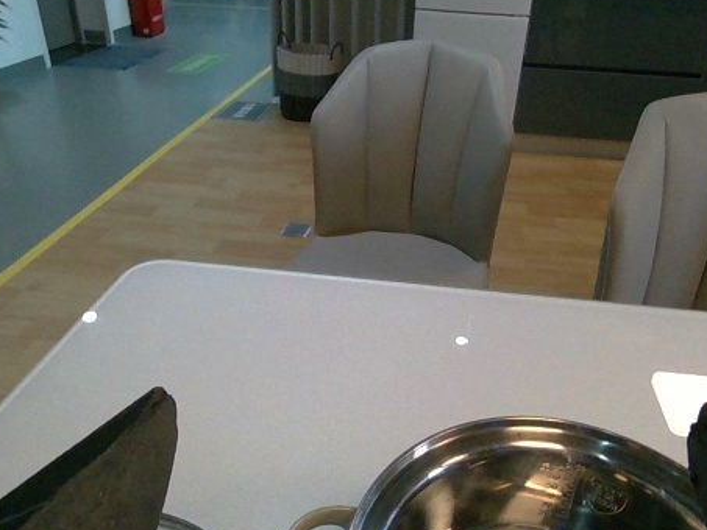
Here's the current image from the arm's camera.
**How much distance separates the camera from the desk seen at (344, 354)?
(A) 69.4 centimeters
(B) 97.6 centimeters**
A

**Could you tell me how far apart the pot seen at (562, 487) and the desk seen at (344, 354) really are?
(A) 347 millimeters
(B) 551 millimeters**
A

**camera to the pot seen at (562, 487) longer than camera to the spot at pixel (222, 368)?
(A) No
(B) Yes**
A

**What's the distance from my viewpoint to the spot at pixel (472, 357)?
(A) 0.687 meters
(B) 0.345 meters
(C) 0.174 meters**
A

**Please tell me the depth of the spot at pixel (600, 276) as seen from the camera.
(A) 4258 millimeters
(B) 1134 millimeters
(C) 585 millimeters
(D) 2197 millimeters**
B

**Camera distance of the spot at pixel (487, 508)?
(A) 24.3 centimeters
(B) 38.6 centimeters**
B

